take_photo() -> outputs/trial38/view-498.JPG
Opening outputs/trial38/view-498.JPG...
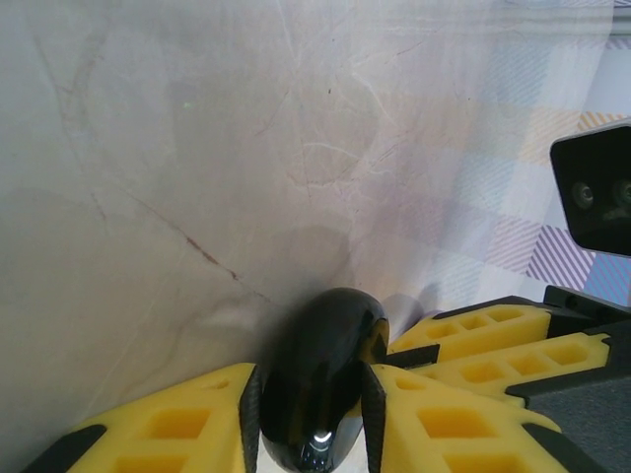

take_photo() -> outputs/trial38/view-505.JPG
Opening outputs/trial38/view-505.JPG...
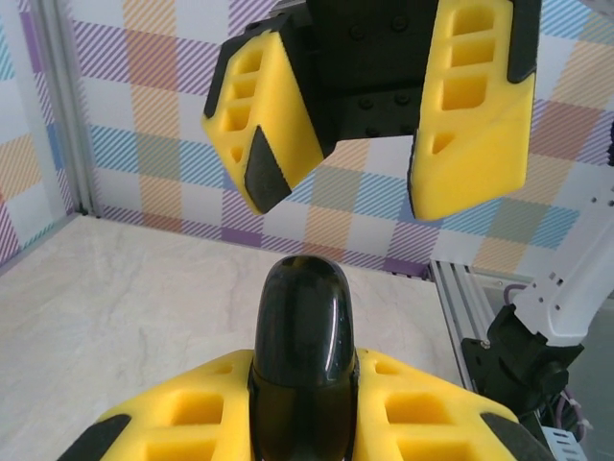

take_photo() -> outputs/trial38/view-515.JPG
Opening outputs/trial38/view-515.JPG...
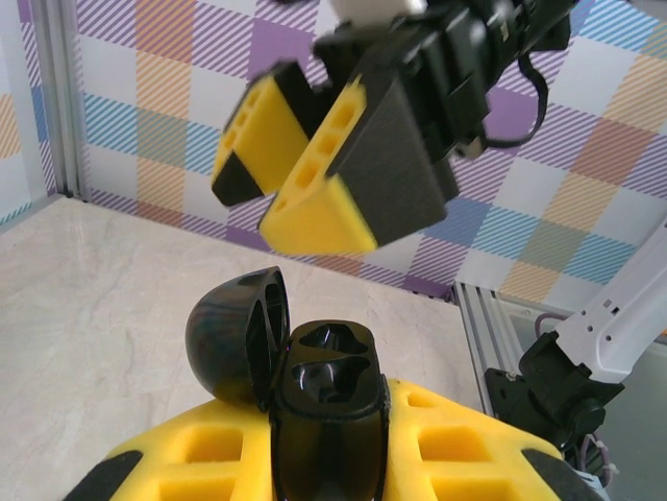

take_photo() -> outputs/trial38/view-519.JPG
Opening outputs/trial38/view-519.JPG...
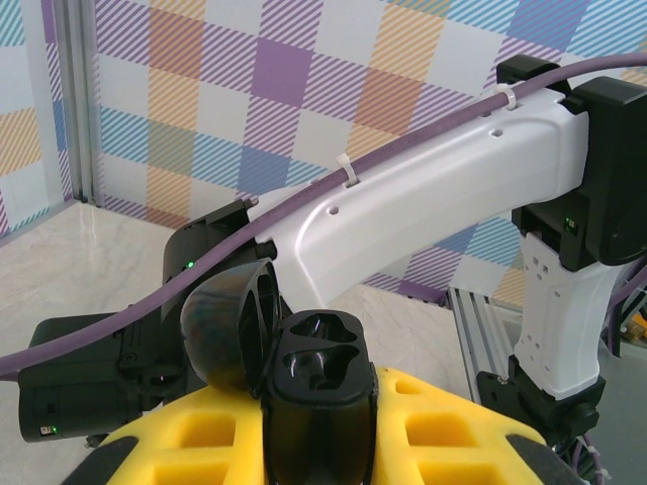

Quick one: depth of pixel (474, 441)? about 0.060 meters
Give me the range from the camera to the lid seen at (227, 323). about 0.068 meters
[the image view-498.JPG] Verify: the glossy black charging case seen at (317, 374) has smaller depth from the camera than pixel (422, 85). yes
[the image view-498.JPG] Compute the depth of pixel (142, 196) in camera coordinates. about 0.061 meters
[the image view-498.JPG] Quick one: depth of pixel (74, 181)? about 0.052 meters
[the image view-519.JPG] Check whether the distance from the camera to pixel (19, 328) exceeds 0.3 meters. yes
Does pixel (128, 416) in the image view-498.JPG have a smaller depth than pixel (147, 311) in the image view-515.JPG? yes
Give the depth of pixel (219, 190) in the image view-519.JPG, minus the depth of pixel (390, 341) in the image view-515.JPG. 0.158 meters
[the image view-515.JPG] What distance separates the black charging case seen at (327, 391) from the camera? about 0.080 meters
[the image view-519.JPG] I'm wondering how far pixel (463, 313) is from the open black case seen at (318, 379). about 0.683 meters
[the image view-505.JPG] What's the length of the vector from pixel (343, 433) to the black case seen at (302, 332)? about 0.020 meters
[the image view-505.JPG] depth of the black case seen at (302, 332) about 0.067 meters
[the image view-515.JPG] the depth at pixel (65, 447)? about 0.371 meters
